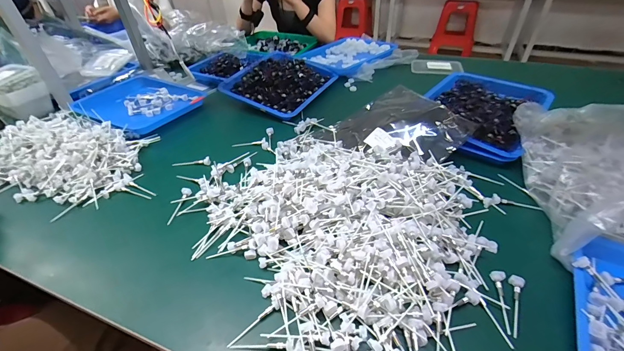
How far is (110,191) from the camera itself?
2.103ft

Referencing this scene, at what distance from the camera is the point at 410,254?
1.418ft

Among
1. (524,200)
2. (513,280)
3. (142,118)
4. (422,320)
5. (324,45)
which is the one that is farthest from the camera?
(324,45)

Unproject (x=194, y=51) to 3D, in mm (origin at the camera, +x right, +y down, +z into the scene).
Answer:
(-494, -523, 1261)

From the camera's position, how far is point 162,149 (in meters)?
0.758

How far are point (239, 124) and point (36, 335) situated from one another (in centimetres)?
60.1

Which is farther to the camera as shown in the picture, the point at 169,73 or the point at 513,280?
the point at 169,73

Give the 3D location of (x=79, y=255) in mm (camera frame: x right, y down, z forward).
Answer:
(-417, 145, 537)

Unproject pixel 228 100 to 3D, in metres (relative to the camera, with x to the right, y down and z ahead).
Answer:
(-0.263, -0.235, 0.937)

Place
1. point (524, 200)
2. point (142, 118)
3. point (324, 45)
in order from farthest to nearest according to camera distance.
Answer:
point (324, 45) → point (142, 118) → point (524, 200)

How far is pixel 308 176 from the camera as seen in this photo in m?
0.563

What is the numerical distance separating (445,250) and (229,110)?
0.695 m

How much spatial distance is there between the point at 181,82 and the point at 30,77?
42.3 centimetres

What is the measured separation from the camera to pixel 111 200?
62.9cm

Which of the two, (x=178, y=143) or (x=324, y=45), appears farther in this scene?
(x=324, y=45)

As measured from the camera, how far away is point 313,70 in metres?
1.023

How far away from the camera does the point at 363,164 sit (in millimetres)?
591

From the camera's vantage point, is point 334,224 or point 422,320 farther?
point 334,224

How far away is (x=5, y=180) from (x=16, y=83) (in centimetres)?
38.3

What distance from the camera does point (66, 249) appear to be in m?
0.545

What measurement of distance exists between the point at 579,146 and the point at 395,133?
34.9 cm

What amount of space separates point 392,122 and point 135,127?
0.697m

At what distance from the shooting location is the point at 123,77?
1.134m
